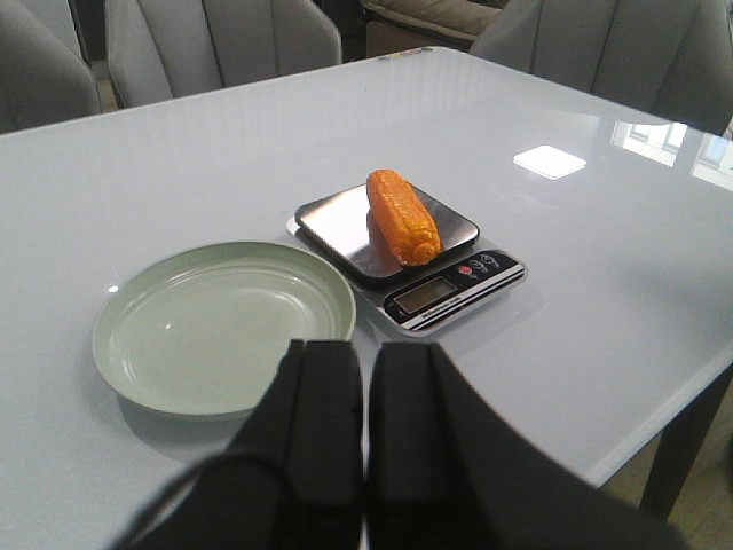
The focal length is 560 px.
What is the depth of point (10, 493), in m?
0.345
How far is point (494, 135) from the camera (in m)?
0.804
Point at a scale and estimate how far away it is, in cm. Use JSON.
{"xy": [420, 298], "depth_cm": 46.3}
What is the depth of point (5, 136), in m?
0.769
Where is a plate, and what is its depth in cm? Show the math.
Position in the image: (191, 338)
Edge pixels: (120, 394), (314, 255)
Size in the image = √((314 - 120)² + (394 - 255)²) = 239 px
Actual size ≈ 19.1 cm
Depth = focal length × actual size / size in the image = 560 × 19.1 / 239 = 44.8 cm
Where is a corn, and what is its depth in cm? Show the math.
Position in the image: (401, 214)
Edge pixels: (379, 228), (424, 205)
Size in the image = √((424 - 379)² + (228 - 205)²) = 51 px
Actual size ≈ 4.3 cm
Depth = focal length × actual size / size in the image = 560 × 4.3 / 51 = 47.2 cm
